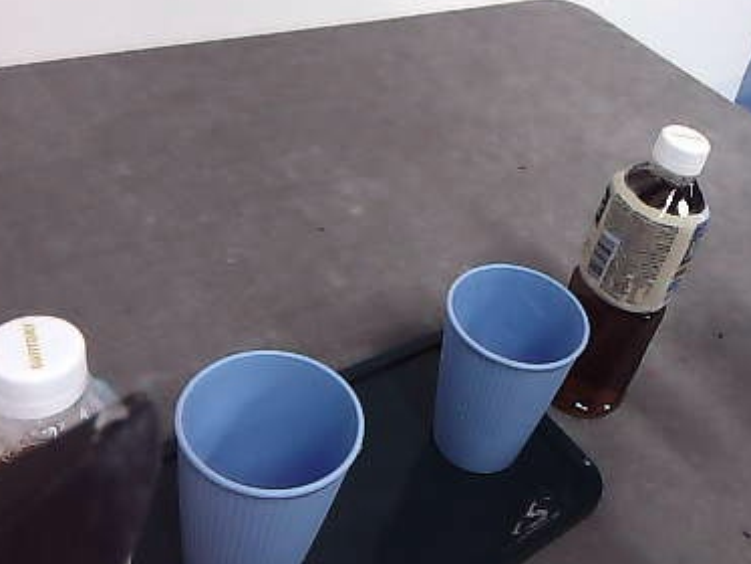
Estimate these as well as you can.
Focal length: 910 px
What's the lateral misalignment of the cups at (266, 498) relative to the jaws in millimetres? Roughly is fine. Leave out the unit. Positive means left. 101
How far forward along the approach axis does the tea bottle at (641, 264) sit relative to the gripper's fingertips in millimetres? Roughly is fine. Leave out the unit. 397
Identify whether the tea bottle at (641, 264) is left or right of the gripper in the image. right
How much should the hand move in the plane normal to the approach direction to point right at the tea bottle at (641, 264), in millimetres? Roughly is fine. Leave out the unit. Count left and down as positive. [-84, 162]
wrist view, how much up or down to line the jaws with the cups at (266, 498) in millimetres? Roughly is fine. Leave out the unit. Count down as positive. 188
